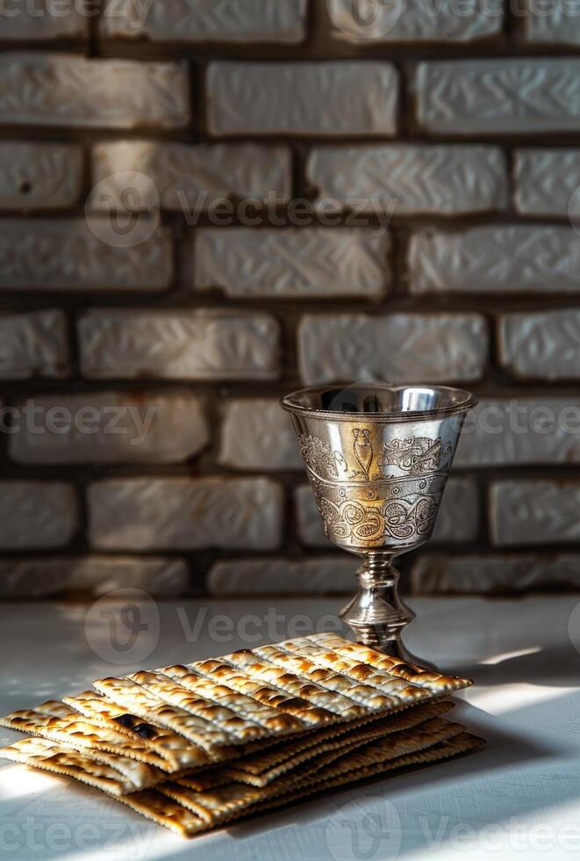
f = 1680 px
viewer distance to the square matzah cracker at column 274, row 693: 77.9 cm
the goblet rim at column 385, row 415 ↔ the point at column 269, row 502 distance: 21.5 cm
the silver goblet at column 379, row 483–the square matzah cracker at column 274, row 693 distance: 12.2 cm
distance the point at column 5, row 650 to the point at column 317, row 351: 25.5 cm
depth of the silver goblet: 83.6 cm
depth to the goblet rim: 82.1 cm
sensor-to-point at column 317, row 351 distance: 101.0 cm
